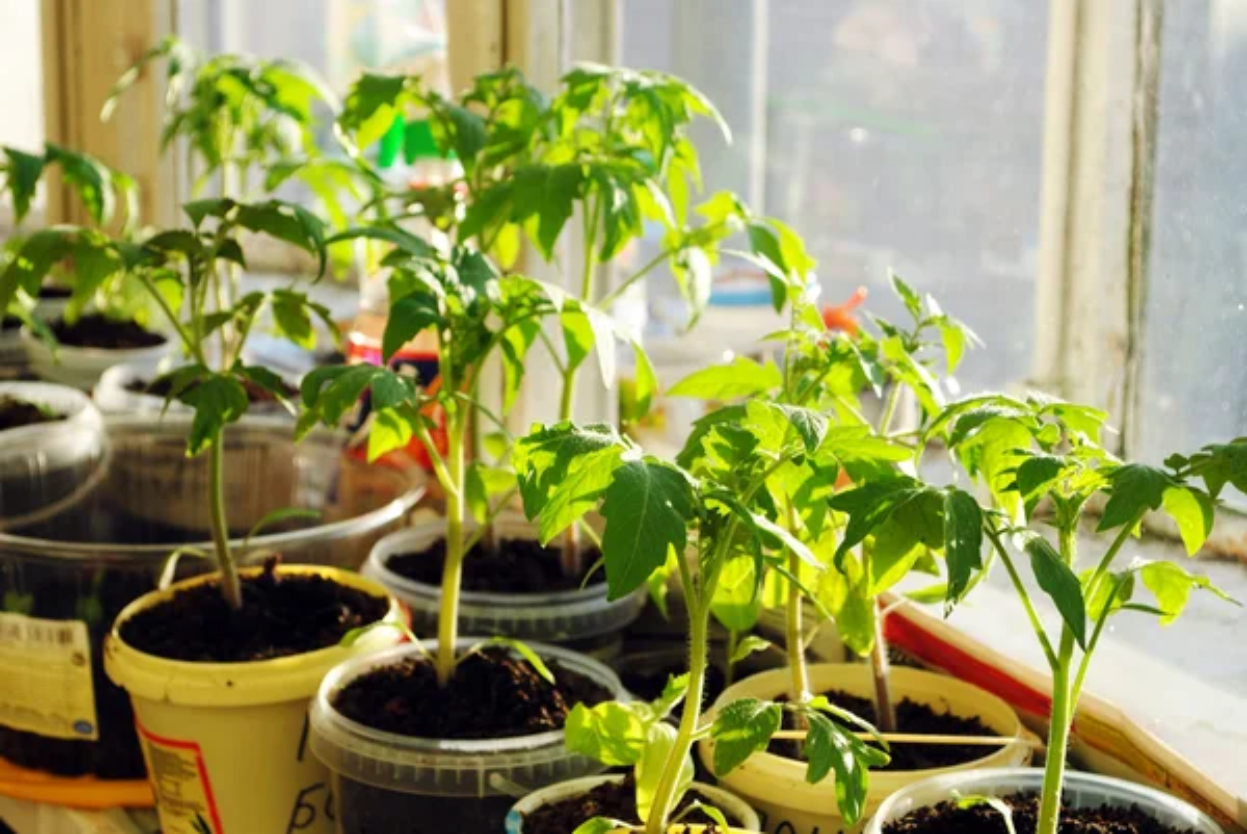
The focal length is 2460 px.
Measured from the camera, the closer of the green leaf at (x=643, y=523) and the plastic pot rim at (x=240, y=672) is the green leaf.
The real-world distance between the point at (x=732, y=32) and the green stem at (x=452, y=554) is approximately 43.1 cm.
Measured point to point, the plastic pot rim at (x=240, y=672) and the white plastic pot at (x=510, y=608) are 14.4 cm apart.
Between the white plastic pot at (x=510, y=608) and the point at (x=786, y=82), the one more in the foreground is the white plastic pot at (x=510, y=608).
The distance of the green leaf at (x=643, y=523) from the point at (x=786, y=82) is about 58.7 cm.
